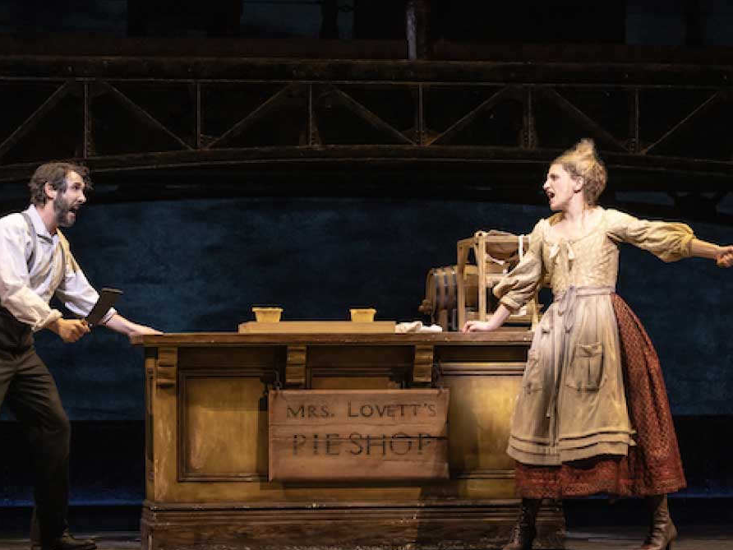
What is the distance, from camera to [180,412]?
1180cm

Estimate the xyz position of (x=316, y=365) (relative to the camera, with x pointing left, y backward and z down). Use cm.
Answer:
(21, -1205, 38)

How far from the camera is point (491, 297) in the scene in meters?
13.1

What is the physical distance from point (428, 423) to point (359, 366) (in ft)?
1.35

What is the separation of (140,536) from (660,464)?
343cm

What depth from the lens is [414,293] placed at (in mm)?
24219

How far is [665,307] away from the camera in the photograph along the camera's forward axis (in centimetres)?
2458

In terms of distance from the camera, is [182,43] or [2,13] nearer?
[182,43]

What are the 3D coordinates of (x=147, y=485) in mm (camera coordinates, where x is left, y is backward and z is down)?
(909, -11905, 873)

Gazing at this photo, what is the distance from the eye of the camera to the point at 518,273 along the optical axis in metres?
11.6

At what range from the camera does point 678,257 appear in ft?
37.5

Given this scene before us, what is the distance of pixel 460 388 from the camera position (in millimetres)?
12188

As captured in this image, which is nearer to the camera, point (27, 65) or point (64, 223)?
point (64, 223)

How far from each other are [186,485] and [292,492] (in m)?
0.44

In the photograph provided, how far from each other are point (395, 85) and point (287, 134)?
2649 millimetres

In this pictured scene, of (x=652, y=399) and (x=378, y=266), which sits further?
(x=378, y=266)

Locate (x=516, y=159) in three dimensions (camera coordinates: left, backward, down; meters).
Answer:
(-0.98, -18.67, -0.75)

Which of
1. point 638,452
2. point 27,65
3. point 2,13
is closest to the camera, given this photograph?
point 638,452

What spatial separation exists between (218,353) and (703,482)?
1224 centimetres

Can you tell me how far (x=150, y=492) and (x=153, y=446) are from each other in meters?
0.23

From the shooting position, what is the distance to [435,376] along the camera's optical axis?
478 inches

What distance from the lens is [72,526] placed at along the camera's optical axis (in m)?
16.3

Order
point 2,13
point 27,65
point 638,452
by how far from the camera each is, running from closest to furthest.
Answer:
point 638,452
point 27,65
point 2,13
